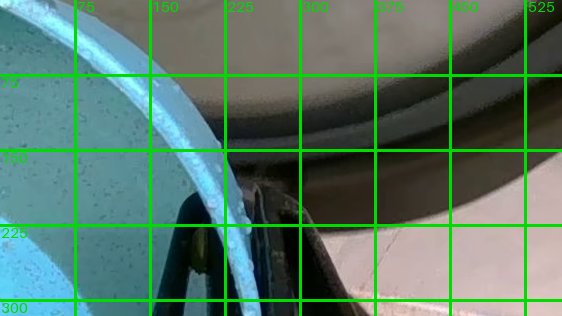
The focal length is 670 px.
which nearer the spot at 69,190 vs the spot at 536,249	The spot at 69,190
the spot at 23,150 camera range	15.1 cm
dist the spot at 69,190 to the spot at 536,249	34.1 cm
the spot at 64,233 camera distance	16.1 cm
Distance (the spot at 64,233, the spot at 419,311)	33.3 cm
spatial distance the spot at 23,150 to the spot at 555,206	33.7 cm
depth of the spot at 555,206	40.8 cm
